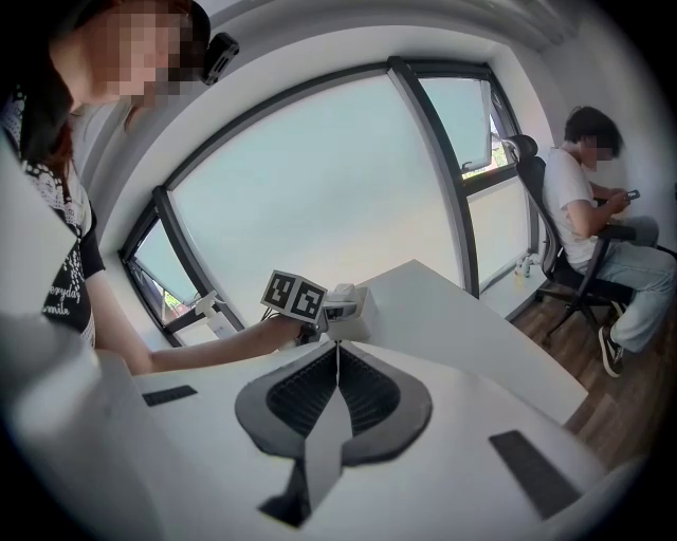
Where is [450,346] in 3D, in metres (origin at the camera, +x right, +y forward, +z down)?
(0.193, 0.234, 0.140)

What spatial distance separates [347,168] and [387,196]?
0.870 feet

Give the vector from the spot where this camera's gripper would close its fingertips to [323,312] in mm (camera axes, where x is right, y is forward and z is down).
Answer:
(-26, 186, 32)

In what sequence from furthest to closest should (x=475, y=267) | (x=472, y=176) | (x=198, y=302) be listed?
(x=475, y=267), (x=472, y=176), (x=198, y=302)

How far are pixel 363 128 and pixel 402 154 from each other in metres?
0.260

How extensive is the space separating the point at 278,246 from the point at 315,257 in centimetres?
22.4

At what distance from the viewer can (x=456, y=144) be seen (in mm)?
845

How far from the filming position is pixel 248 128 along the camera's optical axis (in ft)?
2.157

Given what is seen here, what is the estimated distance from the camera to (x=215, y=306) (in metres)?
0.903

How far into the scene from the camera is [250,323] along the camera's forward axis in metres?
1.045

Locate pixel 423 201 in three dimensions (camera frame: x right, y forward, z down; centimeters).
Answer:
(48.7, 84.6, -38.7)

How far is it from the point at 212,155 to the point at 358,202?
0.922 metres

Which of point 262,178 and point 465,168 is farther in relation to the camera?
point 465,168

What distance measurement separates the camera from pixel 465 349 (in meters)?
0.213

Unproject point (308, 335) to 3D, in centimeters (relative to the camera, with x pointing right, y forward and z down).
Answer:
(-6.2, 29.0, 13.2)

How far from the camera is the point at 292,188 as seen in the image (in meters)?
0.792

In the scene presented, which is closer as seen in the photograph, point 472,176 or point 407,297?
point 407,297

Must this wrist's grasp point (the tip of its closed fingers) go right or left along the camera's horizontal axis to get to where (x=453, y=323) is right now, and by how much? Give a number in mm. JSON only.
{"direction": "right", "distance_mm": 229}

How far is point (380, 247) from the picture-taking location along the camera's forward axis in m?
0.923

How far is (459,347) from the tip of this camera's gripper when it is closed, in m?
0.256

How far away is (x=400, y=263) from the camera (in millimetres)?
962

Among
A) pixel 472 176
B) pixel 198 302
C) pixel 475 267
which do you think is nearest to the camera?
pixel 198 302

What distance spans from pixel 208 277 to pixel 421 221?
1394mm

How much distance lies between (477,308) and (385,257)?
2.264ft

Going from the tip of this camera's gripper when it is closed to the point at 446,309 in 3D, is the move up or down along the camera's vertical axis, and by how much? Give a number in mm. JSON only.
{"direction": "down", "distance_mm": 40}

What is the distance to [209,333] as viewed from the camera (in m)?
1.043
